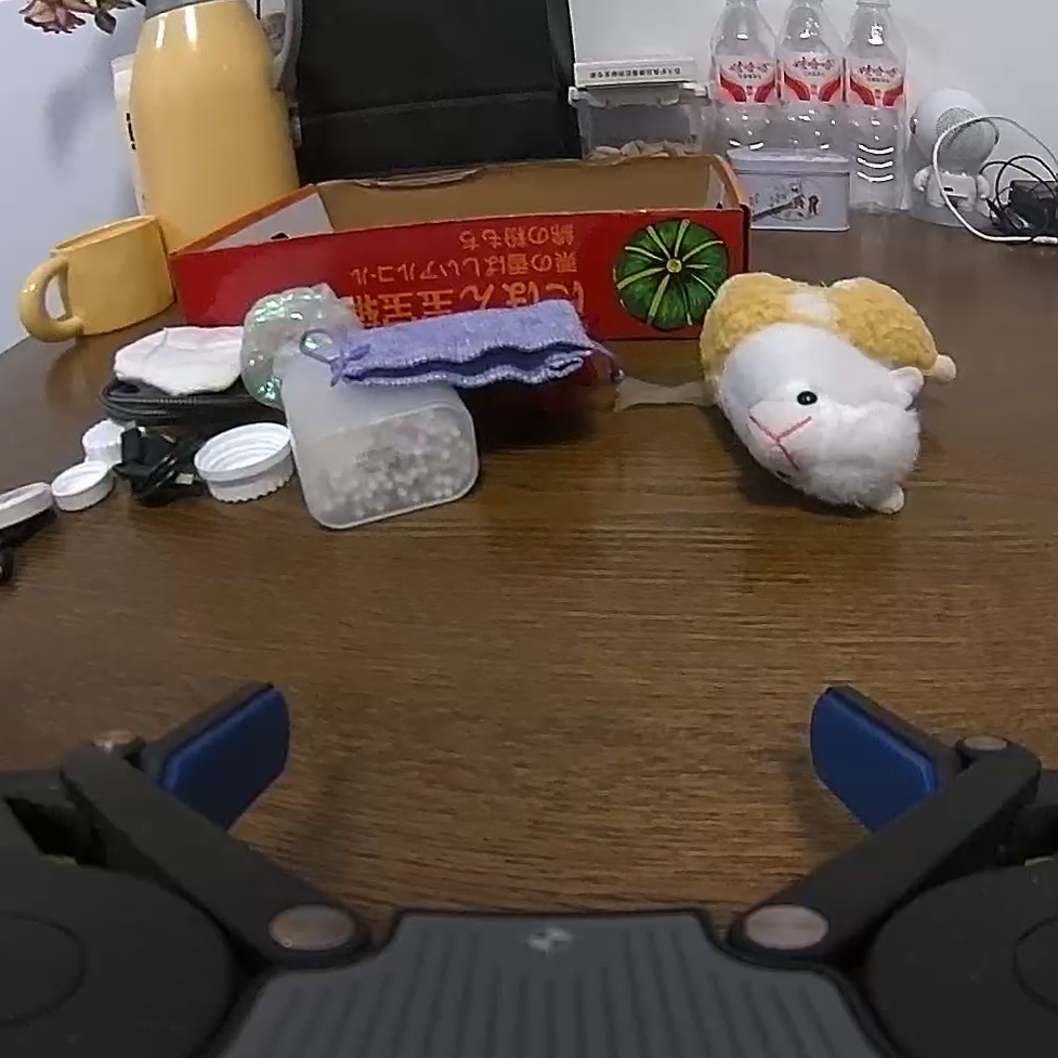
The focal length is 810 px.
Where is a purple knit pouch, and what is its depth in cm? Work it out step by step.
Position in the image: (541, 342)
Edges: (332, 370), (587, 336)
Size in pixels = sqrt((587 - 332)^2 + (370 - 336)^2) = 257 px
True size: about 9.4 cm
Depth = focal length * true size / size in pixels = 810 * 9.4 / 257 = 29.6 cm
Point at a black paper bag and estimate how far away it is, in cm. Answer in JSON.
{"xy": [440, 44], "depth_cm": 63.0}
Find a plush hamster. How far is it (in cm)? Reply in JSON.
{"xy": [819, 377], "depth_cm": 25.2}
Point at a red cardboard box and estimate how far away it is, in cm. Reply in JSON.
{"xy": [632, 239], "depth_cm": 38.6}
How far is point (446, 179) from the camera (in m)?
0.594
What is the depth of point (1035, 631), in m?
0.202
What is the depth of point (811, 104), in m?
0.649
